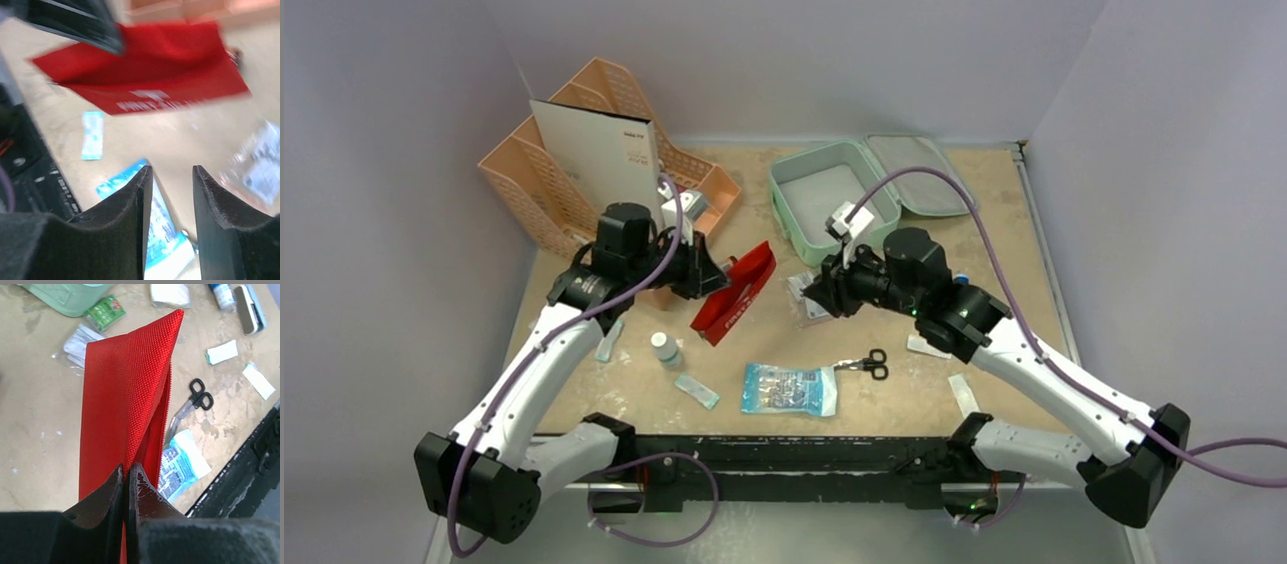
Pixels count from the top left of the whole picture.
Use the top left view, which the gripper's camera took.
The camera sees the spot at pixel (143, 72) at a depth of 9 inches.
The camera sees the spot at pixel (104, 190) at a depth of 17 inches.
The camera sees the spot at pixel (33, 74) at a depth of 22 inches.
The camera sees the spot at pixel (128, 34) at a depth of 8 inches.
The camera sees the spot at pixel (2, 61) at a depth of 23 inches.
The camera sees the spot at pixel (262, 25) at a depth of 17 inches.
